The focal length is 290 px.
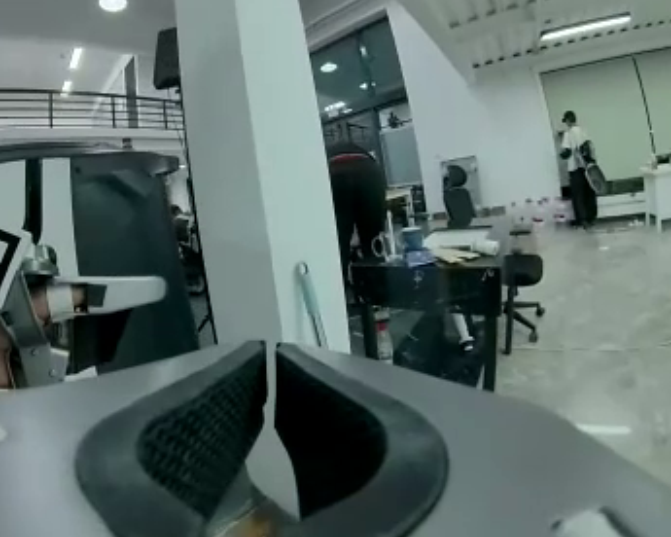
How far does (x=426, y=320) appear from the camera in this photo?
1.704 meters

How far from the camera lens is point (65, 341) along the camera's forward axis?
20.8 centimetres

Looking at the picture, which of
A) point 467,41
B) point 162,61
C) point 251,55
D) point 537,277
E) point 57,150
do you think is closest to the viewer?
point 251,55

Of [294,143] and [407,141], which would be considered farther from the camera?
[407,141]

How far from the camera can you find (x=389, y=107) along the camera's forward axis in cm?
579.3

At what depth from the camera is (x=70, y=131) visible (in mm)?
3705

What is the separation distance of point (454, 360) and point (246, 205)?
1174mm

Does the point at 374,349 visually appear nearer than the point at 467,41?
Yes

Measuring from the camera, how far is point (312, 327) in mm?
603

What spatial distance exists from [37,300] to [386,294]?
3.188 ft

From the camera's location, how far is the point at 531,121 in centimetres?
426.1

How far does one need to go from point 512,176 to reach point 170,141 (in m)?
6.920

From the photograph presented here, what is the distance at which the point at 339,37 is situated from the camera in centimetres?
569.4

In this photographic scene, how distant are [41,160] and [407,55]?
635.3cm

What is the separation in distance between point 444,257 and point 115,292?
36.42 inches

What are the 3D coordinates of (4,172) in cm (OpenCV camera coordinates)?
(-74.1, -17.5, 38.4)

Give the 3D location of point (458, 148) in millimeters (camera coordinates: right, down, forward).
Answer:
(2326, -2083, 5061)

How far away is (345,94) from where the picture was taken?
6203 mm

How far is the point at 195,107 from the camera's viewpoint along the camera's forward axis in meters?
0.517

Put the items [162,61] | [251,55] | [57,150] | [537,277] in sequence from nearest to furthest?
1. [251,55]
2. [57,150]
3. [162,61]
4. [537,277]

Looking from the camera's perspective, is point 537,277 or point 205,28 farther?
point 537,277

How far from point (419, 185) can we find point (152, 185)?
18.812 feet

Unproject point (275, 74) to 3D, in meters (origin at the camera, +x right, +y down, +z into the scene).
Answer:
(-0.105, -0.367, 0.472)
